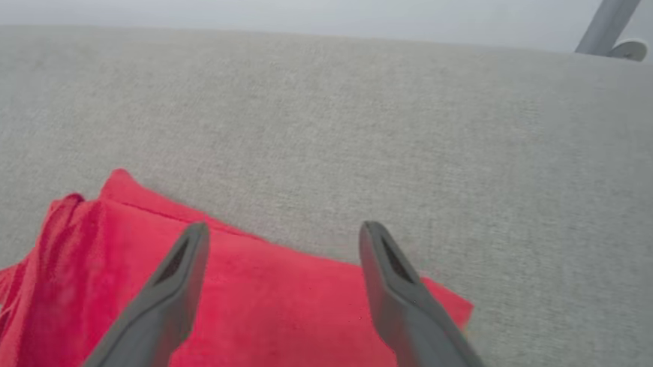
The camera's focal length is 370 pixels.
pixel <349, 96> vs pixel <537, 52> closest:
Pixel <349, 96>.
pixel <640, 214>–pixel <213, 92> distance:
31.4 centimetres.
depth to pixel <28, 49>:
38.2 centimetres.
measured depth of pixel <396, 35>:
55.0 centimetres.
